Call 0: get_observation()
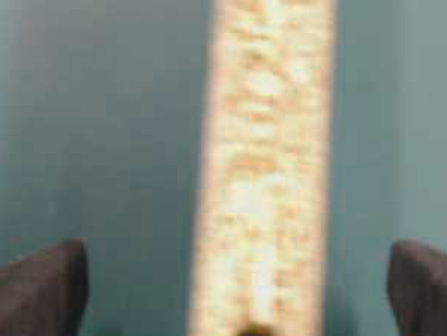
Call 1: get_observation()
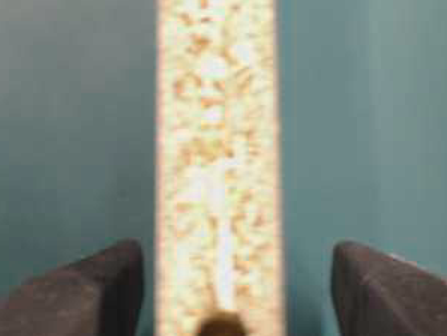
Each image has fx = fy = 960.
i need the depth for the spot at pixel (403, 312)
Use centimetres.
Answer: Somewhere near 11.0 centimetres.
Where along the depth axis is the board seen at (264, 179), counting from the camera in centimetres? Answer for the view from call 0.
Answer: Its depth is about 12.6 centimetres.
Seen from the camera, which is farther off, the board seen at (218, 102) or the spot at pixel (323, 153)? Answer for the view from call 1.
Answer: That would be the spot at pixel (323, 153).
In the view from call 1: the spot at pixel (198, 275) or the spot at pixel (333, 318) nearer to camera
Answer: It's the spot at pixel (198, 275).
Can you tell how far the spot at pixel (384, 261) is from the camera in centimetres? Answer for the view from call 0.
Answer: Depth: 17.9 centimetres.
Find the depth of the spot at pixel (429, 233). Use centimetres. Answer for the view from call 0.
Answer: Somewhere near 18.1 centimetres.
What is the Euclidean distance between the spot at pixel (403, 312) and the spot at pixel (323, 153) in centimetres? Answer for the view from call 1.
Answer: Somewhere around 7.4 centimetres.
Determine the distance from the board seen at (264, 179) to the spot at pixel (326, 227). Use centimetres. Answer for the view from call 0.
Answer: Around 5.7 centimetres.
